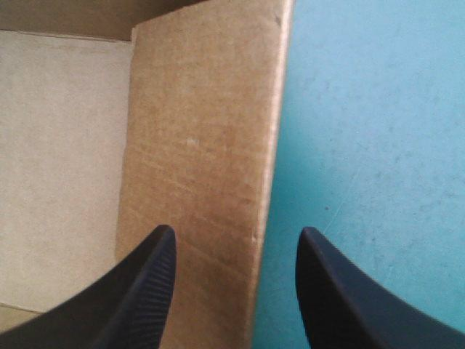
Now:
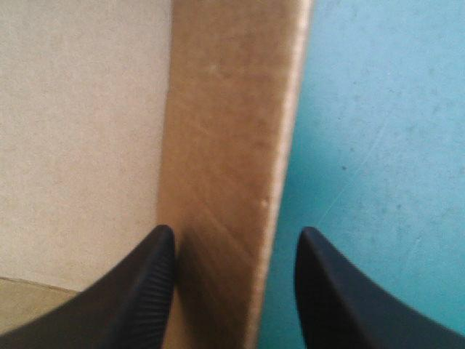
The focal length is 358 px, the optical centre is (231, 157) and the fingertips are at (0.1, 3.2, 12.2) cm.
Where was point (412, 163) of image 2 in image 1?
[381, 203]
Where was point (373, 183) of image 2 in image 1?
[351, 220]
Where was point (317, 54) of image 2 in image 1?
[300, 118]
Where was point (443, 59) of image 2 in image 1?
[400, 119]
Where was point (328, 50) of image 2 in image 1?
[307, 115]
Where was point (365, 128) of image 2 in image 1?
[342, 175]
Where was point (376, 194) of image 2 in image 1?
[354, 229]
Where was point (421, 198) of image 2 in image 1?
[391, 231]
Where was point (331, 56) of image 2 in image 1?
[311, 119]
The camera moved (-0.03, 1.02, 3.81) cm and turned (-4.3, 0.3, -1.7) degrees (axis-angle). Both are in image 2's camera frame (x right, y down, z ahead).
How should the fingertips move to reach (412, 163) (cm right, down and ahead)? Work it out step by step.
In image 1: (381, 203)
Lens distortion: small
Without the rotation = (381, 203) rotated by (4.3, -0.3, 1.7) degrees = (377, 180)
Disparity in x = 377 - 412 = -35 px
Pixels from centre = 377 - 231 = 146 px
Depth = (focal length * move right - pixels from centre * move ahead) / disparity = (358 * (-0.03) - 146 * 3.81) / (-35) = (-10.74 - 556.26) / (-35) = -567 / (-35) = 16.2 cm
Right of the camera = (x - centre x) * depth / focal length = (412 - 231) * 16.2 / 358 = 8.2 cm
Down from the camera = (y - centre y) * depth / focal length = (163 - 157) * 16.2 / 358 = 0.3 cm
Offset = (right, down, depth) - fingertips = (8.2, 0.3, 16.2) - (0.1, 3.2, 12.2) = (8.1, -2.9, 4.0) cm
Between the fingers? no
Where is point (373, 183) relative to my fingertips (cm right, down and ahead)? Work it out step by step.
In image 1: (351, 220)
Lens distortion: small
Without the rotation = (351, 220) rotated by (4.3, -0.3, 1.7) degrees = (346, 196)
Disparity in x = 346 - 373 = -27 px
Pixels from centre = 346 - 231 = 115 px
Depth = (focal length * move right - pixels from centre * move ahead) / disparity = (358 * (-0.03) - 115 * 3.81) / (-27) = (-10.74 - 438.15) / (-27) = -448.89 / (-27) = 16.6 cm
Right of the camera = (x - centre x) * depth / focal length = (373 - 231) * 16.6 / 358 = 6.6 cm
Down from the camera = (y - centre y) * depth / focal length = (183 - 157) * 16.6 / 358 = 1.2 cm
Offset = (right, down, depth) - fingertips = (6.6, 1.2, 16.6) - (0.1, 3.2, 12.2) = (6.5, -2.0, 4.4) cm
Between the fingers? no
